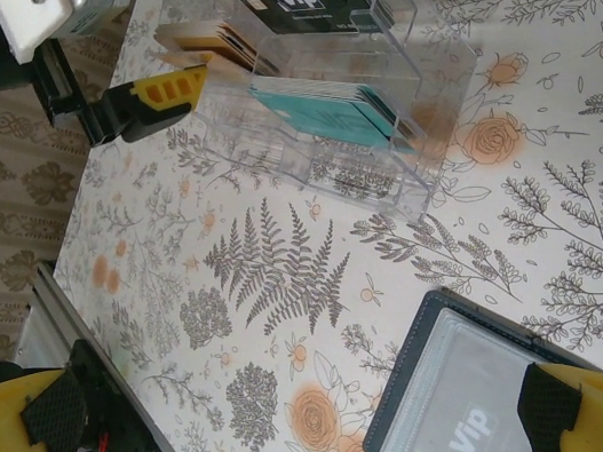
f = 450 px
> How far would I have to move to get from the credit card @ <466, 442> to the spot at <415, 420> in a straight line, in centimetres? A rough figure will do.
3 centimetres
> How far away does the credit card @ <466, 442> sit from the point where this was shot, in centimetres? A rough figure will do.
22 centimetres
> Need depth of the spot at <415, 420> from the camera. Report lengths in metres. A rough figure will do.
0.24 metres
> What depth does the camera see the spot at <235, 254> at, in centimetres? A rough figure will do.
37 centimetres
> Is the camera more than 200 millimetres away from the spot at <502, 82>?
yes
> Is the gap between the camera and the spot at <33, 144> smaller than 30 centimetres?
no
